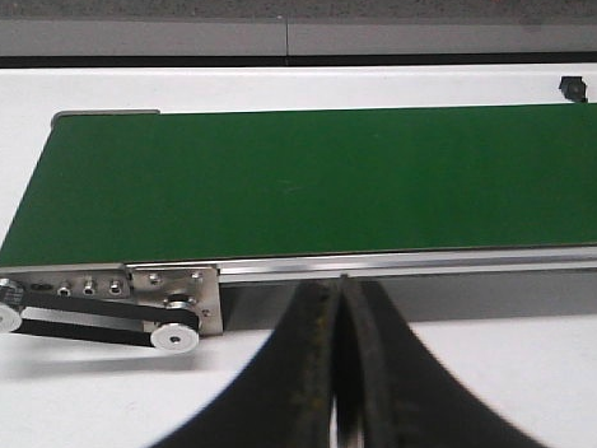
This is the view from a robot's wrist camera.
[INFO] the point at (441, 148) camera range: 0.447 meters
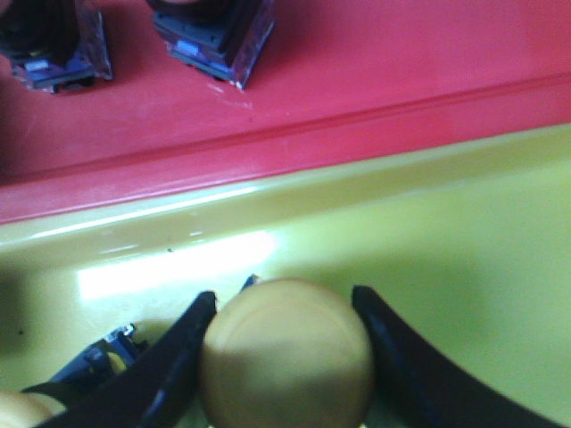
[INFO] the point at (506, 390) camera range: 0.174 meters
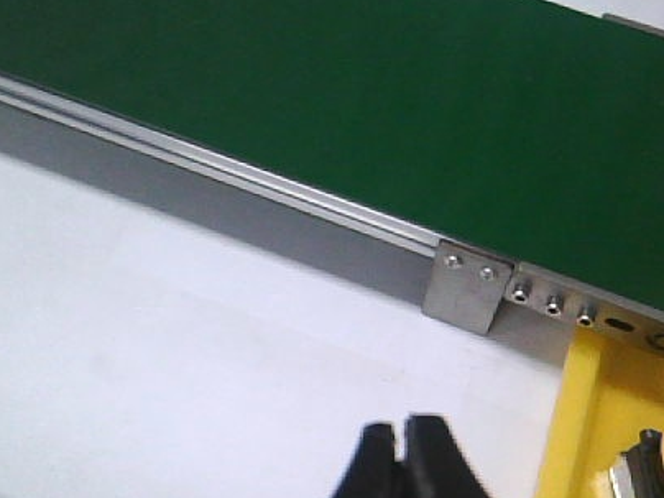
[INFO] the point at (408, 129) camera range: 0.361 meters
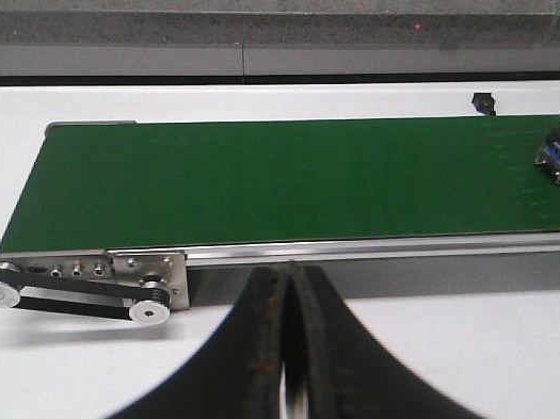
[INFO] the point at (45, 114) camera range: 0.598 meters
